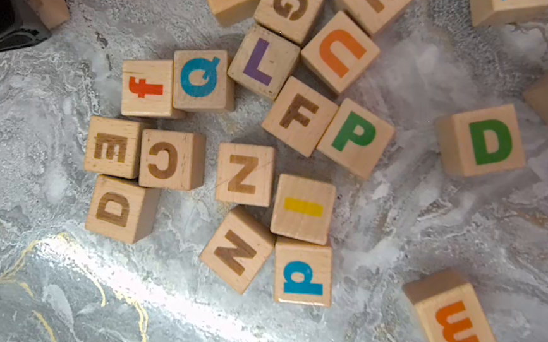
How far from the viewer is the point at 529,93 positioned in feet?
0.783

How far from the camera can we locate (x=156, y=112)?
228 mm

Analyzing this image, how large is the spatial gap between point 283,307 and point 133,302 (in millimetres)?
92

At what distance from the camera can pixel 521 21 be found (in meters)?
0.241

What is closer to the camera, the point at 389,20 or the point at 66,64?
the point at 389,20

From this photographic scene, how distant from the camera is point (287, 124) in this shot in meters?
0.224

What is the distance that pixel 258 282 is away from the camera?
0.849 ft

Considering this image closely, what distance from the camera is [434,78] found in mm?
250

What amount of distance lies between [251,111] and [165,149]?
0.187 ft

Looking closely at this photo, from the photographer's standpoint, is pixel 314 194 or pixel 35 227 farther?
pixel 35 227

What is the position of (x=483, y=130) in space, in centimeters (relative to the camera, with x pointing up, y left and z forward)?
(2.0, -10.1, 22.0)

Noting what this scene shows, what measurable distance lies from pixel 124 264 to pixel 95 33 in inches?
5.44

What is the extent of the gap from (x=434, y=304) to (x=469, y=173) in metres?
0.062

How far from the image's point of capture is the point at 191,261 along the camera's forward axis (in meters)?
0.261

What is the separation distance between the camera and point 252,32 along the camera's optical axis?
0.732 feet

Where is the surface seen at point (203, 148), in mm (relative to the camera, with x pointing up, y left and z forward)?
(13, 43, 249)

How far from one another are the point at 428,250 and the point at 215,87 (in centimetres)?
14.6

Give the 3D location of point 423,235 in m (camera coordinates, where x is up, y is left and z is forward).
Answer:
(-0.032, -0.082, 0.253)

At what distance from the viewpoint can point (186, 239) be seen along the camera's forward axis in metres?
0.261

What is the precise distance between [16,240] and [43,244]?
1.9 centimetres

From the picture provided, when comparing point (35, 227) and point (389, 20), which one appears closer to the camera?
point (389, 20)
